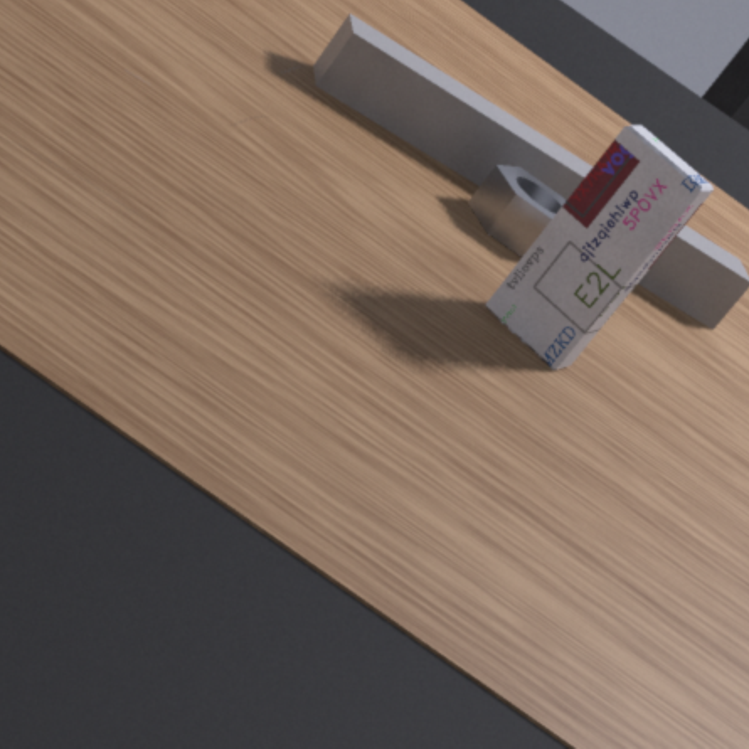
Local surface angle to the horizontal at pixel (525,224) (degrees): 90
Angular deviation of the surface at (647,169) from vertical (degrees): 0
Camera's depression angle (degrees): 22
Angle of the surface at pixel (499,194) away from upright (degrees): 0
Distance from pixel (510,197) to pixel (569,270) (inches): 2.4
